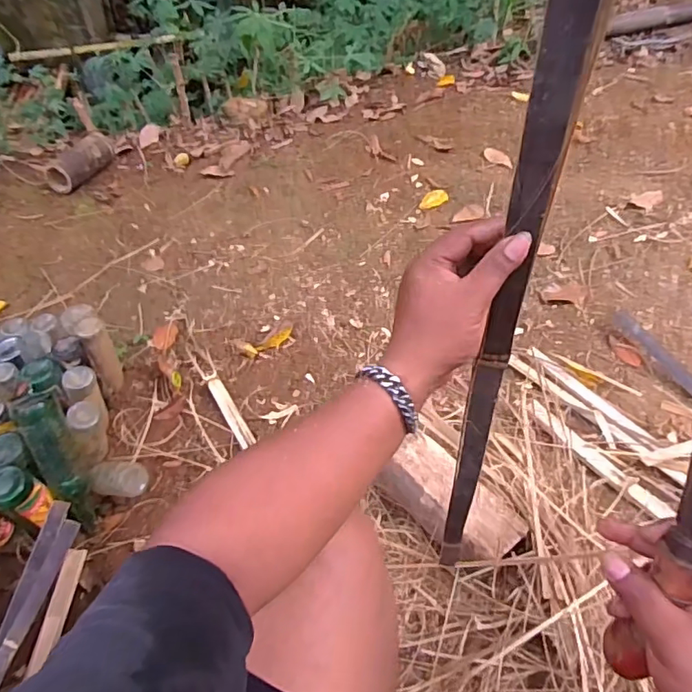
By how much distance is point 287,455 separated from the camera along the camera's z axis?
36.8 cm

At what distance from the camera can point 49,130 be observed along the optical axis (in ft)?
7.894

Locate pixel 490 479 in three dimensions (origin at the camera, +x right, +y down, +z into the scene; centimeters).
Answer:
(25.9, 24.2, 96.5)

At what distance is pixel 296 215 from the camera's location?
1.643 meters

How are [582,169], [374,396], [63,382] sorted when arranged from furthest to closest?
[582,169] → [63,382] → [374,396]

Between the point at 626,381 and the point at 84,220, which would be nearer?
the point at 626,381

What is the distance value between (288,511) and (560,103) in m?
0.304

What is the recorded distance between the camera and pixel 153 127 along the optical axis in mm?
2009

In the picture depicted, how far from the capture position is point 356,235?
62.39 inches

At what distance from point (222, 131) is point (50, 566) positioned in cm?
173.0

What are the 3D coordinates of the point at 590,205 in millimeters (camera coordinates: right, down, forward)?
(719, -413, 1635)

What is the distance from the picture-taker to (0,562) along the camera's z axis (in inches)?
35.79

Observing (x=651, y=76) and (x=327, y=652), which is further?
(x=651, y=76)

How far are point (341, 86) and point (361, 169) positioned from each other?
0.603m

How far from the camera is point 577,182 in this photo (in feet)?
5.632

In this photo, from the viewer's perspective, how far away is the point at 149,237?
158.9cm

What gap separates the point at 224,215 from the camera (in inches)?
65.20

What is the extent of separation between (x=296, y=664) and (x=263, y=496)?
0.171 meters

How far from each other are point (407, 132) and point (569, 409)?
1.260m

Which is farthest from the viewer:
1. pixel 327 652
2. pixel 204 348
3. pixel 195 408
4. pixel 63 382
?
pixel 204 348

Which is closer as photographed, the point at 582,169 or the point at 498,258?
the point at 498,258

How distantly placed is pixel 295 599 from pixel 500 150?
1.751 metres

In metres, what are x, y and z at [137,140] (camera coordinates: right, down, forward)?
(-0.794, -0.776, 2.000)
